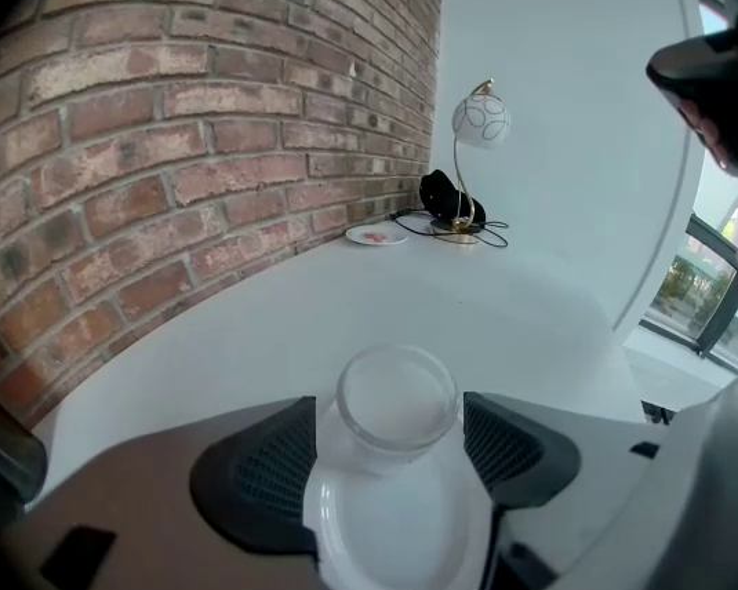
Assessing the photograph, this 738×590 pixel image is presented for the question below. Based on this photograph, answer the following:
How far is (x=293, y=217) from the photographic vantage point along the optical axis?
0.388 metres

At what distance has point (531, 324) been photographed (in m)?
0.240

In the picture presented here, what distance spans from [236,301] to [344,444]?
0.263m

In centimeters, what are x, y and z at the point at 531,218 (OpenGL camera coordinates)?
(64.3, 31.4, -65.8)

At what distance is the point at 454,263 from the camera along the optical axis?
0.399 metres

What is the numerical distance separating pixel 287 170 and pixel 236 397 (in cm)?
36.3

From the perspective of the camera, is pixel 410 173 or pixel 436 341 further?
pixel 410 173

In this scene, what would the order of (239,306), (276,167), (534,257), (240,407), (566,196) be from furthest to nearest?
(566,196), (534,257), (276,167), (239,306), (240,407)

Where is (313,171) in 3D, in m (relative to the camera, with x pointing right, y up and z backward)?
(-0.116, 0.248, -0.385)

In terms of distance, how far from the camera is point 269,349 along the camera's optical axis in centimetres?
22.3

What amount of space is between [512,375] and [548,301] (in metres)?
0.211

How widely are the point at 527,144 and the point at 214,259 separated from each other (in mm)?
1016

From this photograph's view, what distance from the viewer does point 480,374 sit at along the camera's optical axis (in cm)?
18.6

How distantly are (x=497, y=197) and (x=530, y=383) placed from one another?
810 millimetres

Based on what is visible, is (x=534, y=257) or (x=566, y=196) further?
(x=566, y=196)

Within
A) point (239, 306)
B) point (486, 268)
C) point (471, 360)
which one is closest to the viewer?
point (471, 360)

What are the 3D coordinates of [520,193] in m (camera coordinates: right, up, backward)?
(0.588, 0.409, -0.646)

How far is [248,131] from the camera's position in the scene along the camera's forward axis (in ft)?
0.838

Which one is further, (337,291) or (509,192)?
(509,192)

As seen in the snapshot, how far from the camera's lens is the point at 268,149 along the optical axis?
0.967 feet

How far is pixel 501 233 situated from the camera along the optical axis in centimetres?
62.4

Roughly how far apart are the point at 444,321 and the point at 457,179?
79.4 cm

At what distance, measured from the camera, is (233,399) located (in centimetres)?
17.2
